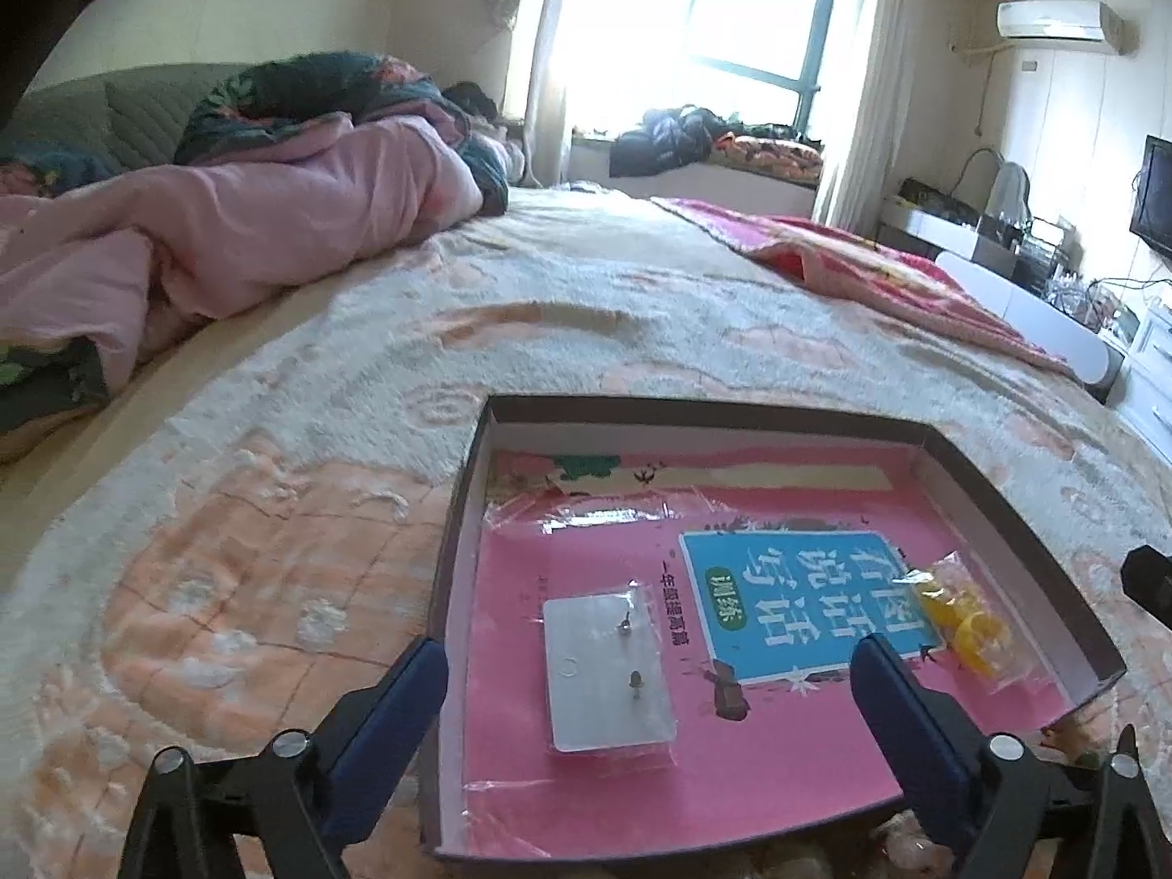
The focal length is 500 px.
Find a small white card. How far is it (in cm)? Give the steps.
Pixel: (608, 696)
Edge pixels: (547, 675), (661, 663)
Apparent span = sqrt((661 - 547)^2 + (675 - 663)^2) = 115 px
Real span: about 3.9 cm
Depth = focal length * real span / apparent span = 500 * 3.9 / 115 = 17.0 cm
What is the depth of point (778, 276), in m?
0.70
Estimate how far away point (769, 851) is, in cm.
10.6
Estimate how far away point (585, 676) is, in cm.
16.2
